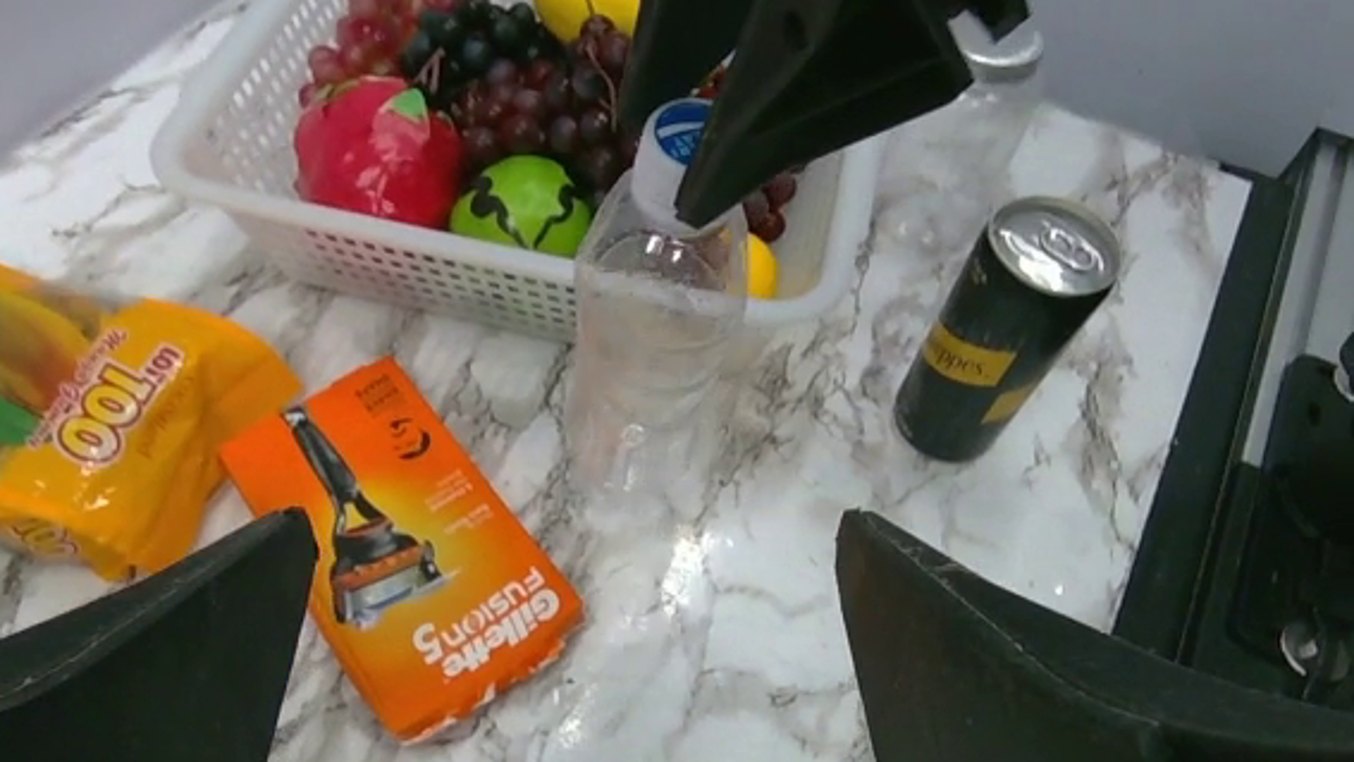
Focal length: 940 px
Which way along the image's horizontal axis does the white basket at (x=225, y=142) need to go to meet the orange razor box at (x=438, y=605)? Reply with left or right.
Right
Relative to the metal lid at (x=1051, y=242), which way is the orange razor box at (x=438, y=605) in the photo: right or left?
Left
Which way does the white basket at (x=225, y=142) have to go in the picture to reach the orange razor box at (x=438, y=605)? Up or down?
Down
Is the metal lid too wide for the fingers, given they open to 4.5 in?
No
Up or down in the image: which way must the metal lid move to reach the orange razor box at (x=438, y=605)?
Down
